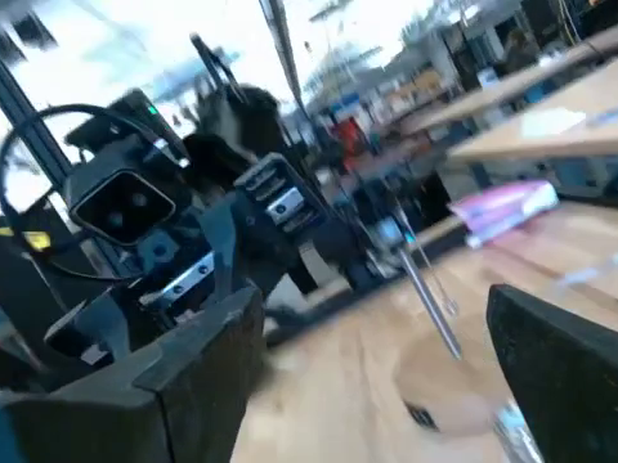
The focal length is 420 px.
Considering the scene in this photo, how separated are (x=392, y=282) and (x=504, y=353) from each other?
22.77 inches

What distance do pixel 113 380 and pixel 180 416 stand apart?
1.1 cm

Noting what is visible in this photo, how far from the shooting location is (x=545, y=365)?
0.08 meters

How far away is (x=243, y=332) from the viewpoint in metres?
0.09

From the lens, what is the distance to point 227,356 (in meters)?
0.08

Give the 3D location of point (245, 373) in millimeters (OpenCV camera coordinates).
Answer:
(-13, 30, 89)

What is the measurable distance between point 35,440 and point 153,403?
0.063 feet

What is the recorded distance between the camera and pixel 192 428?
0.220ft

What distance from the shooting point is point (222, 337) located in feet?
0.26

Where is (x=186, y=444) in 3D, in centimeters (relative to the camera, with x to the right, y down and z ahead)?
(-1.9, 3.3, 6.5)

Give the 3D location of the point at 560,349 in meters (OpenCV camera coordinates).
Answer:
(0.046, 0.022, 0.072)

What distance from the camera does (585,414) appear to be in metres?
0.07

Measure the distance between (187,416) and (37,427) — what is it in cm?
3.0

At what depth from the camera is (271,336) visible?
0.73 m

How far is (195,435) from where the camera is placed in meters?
0.07

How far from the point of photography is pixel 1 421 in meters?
0.04
